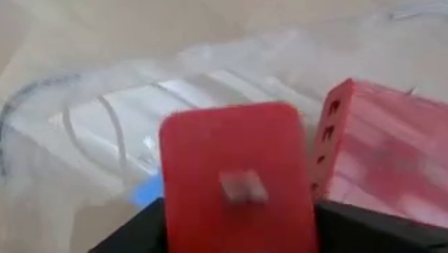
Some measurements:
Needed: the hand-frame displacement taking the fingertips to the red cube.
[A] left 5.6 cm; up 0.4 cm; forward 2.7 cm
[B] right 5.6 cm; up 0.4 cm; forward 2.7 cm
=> B
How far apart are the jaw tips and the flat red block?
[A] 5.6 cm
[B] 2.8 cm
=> B
